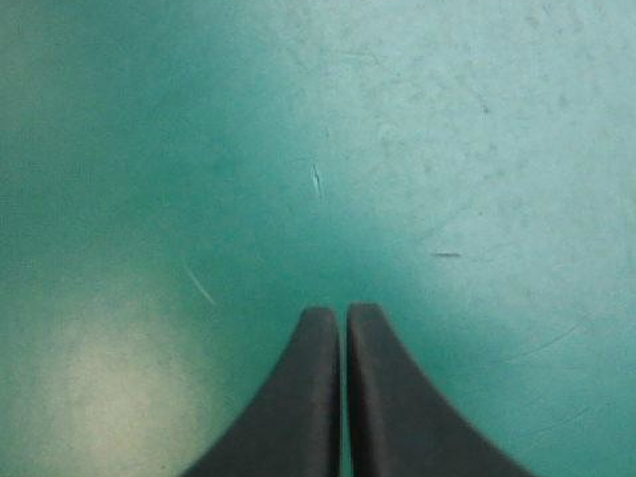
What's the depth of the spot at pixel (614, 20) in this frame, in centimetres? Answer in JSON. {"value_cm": 22.3}
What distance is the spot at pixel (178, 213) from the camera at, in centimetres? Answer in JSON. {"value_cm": 23.2}
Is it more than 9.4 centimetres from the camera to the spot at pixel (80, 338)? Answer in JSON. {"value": true}
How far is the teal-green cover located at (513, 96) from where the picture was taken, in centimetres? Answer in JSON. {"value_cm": 22.5}
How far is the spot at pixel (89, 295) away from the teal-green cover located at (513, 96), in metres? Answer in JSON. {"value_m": 0.163}
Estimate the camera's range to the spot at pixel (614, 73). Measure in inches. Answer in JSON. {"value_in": 8.7}
